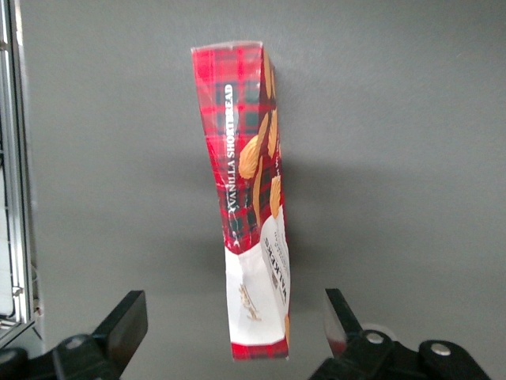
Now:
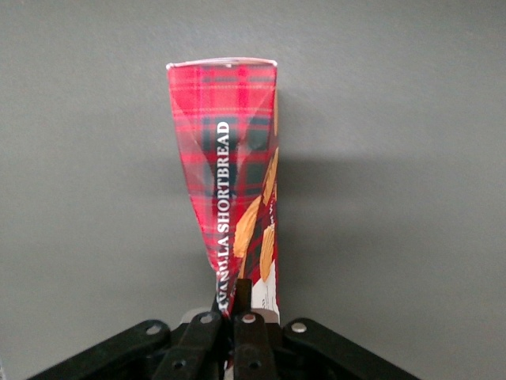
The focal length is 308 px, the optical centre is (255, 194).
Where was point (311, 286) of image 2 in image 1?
[309, 252]
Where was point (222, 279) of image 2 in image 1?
moved
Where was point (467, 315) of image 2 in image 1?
[436, 289]
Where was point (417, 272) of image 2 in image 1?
[399, 249]
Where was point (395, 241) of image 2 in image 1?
[384, 220]
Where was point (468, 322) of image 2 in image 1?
[436, 295]
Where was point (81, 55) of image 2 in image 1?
[141, 36]
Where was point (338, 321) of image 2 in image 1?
[329, 284]
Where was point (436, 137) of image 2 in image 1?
[426, 137]
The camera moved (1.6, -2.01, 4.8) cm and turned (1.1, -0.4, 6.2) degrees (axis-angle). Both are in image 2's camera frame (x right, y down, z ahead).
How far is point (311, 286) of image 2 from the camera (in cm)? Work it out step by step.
Same point in image 1: (309, 252)
Lens distortion: small
Without the rotation = (309, 252) rotated by (-1.1, 0.4, -6.2) degrees = (318, 252)
Disparity in y = 252 - 286 = -34 px
Pixels from centre = 252 - 194 = 58 px
Depth = (focal length * move down - pixels from centre * move ahead) / disparity = (308 * (-2.01) - 58 * 4.8) / (-34) = (-619.08 - 278.4) / (-34) = -897.48 / (-34) = 26.4 cm
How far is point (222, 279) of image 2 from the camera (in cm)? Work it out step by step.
Same point in image 1: it moved, so can't triangulate
Depth: about 12.1 cm
